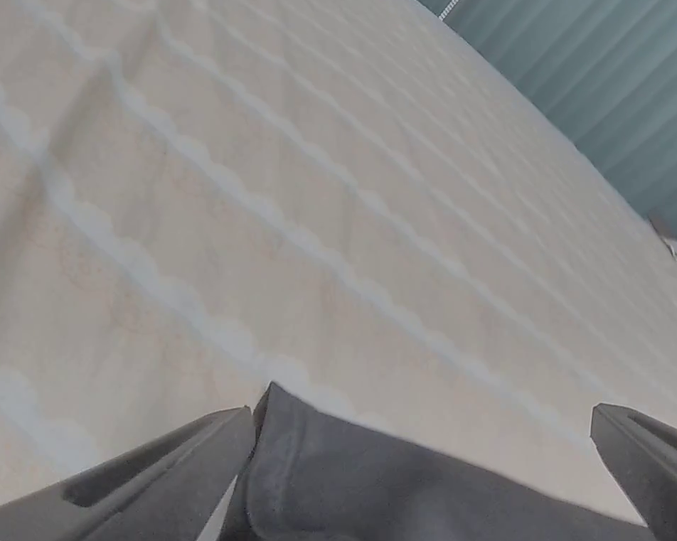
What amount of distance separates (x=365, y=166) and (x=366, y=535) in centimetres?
25.6

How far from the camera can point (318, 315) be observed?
0.667 ft

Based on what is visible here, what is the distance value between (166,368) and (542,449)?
24.5 centimetres

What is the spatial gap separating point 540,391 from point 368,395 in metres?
0.16

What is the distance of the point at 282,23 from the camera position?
1.208 ft

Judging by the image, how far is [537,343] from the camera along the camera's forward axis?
0.29 m

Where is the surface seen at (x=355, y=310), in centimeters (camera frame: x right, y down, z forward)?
(1.0, 2.3, 21.7)

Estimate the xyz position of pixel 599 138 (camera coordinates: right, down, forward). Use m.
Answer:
(1.104, -0.559, 1.255)

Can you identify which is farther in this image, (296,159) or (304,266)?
(296,159)

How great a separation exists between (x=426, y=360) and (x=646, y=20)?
1.62 meters

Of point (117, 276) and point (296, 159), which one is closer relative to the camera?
point (117, 276)

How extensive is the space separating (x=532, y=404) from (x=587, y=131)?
152.4cm

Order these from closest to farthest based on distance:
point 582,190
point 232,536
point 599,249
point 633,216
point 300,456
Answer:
point 232,536, point 300,456, point 599,249, point 582,190, point 633,216

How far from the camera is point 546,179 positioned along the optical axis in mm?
572

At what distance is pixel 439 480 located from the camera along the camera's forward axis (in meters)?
0.17

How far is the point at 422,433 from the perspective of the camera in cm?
19.3

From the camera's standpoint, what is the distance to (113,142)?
0.620ft

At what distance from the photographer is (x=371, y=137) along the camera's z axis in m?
0.33

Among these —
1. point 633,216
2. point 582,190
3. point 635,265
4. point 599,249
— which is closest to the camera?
point 599,249

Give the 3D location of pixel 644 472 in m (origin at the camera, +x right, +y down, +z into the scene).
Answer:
(0.062, 0.046, 0.056)

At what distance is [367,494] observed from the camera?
14.7 centimetres

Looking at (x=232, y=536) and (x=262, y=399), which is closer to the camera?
(x=232, y=536)

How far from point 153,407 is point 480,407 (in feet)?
0.61
